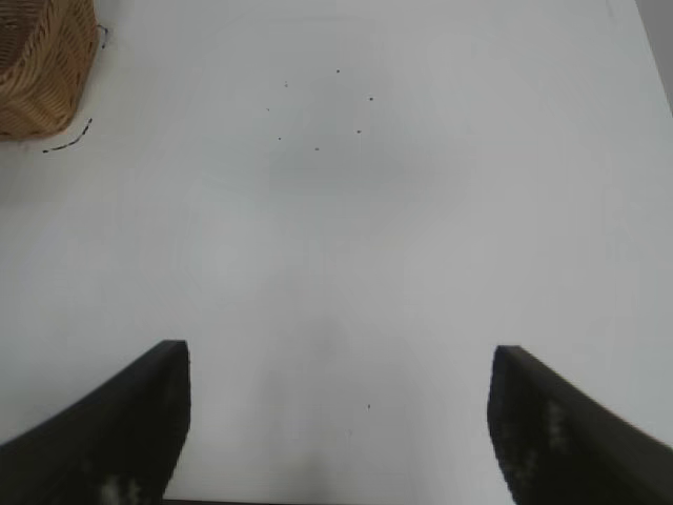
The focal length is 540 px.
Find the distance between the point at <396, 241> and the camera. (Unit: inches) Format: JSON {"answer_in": 15.7}
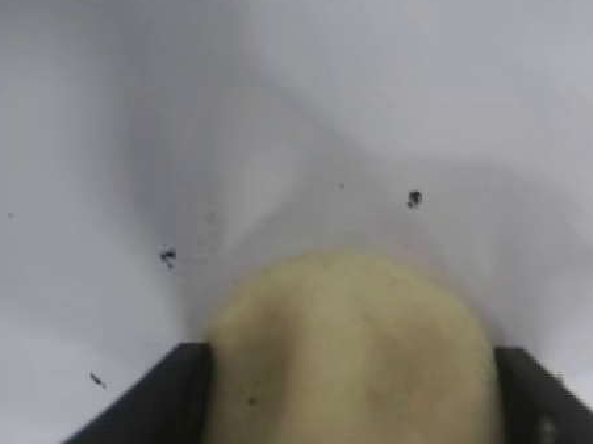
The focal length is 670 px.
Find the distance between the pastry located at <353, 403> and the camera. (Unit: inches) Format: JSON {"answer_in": 4.0}
